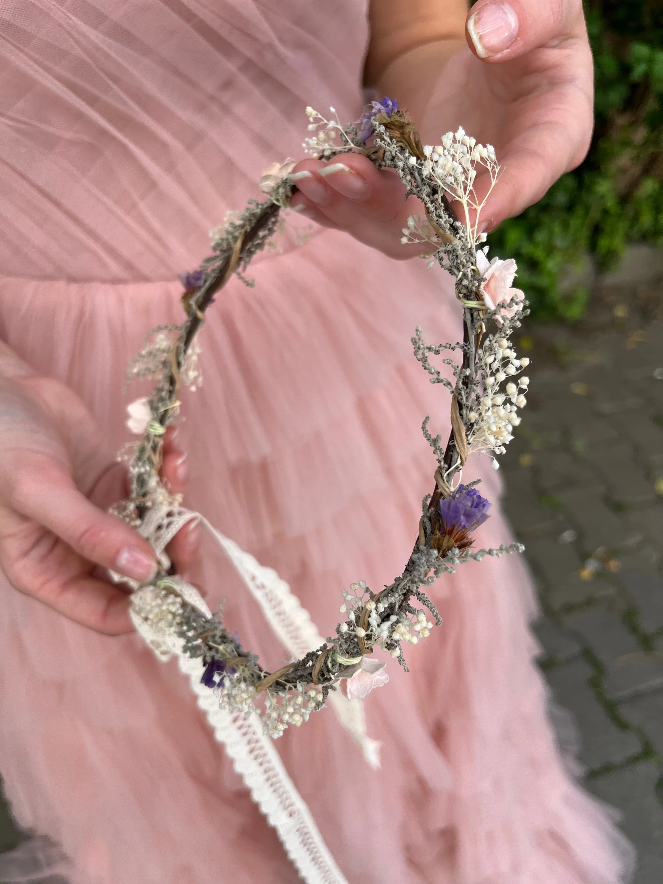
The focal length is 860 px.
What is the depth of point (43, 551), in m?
0.401
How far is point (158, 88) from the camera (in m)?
0.371
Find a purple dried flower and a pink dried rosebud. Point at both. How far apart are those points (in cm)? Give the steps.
Purple dried flower: at (463, 510), depth ≈ 27.1 cm
Pink dried rosebud: at (499, 285), depth ≈ 27.8 cm
Gap in the image plane ≈ 7.3 cm
Depth gap = 27.8 - 27.1 = 0.7 cm
Distance = √(gap in the image plane² + depth gap²) = √(7.3² + 0.7²) = 7.3 cm
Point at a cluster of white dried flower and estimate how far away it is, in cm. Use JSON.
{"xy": [498, 397], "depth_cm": 27.3}
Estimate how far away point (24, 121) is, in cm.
36.3
